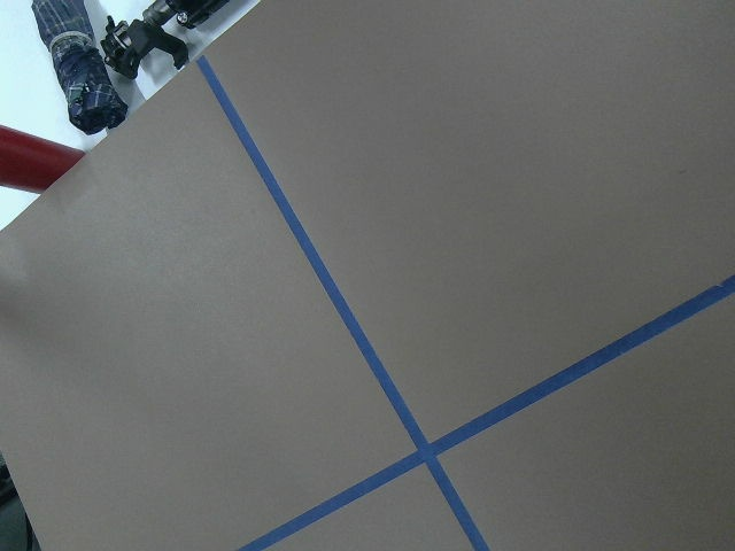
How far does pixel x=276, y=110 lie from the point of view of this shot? 46 cm.
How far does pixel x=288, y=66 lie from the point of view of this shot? 46 cm.
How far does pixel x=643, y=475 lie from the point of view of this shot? 37 cm.
